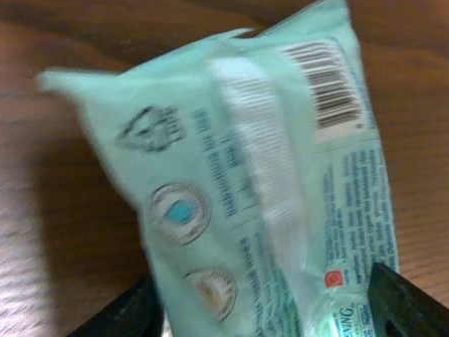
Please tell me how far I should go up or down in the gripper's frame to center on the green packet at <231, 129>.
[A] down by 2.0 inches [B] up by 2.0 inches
B
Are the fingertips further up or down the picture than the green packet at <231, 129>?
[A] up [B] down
B
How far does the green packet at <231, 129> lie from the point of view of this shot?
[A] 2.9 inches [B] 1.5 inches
A
